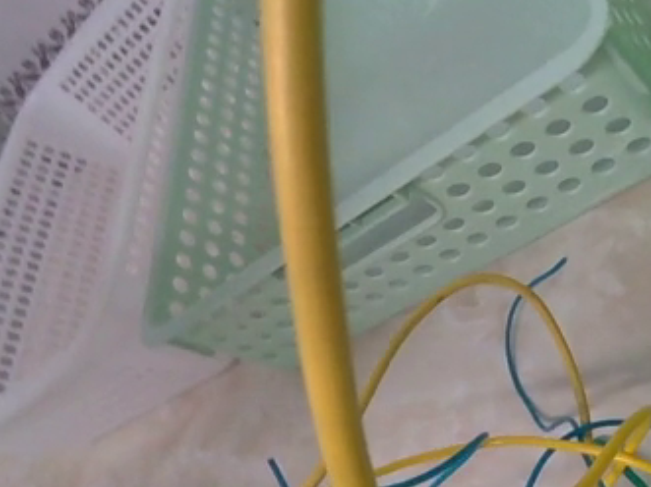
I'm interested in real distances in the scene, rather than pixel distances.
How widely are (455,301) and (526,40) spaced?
0.14 meters

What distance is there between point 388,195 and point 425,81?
0.17 m

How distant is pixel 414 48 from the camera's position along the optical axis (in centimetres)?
44.9

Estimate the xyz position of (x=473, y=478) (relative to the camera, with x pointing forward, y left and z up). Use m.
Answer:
(0.291, -0.057, -0.090)

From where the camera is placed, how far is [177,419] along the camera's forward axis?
1.579 ft

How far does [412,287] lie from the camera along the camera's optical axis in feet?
1.11

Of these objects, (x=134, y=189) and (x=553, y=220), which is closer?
(x=553, y=220)

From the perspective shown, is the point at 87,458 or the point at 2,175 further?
the point at 2,175

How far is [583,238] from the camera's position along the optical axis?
30.0cm

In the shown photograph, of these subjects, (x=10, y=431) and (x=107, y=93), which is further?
(x=107, y=93)

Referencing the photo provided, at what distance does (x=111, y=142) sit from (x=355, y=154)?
33.0 cm

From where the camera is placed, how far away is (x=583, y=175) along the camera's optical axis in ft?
0.92

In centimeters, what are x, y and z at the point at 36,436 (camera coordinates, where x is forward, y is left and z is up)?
(49.0, 17.8, -12.0)

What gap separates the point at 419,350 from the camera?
0.34m

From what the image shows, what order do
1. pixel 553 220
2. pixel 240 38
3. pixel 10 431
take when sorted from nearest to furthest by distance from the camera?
pixel 553 220 → pixel 10 431 → pixel 240 38

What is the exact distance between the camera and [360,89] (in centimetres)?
47.5

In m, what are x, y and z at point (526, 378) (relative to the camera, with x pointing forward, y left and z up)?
(0.292, -0.077, -0.052)

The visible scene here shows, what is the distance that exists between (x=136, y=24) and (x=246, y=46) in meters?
0.14

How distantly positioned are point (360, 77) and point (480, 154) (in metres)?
0.24

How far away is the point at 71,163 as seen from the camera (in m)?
0.69

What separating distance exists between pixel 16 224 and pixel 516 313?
459 mm

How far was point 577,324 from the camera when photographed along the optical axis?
284mm

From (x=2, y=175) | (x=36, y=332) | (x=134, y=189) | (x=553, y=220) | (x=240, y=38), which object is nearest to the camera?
(x=553, y=220)
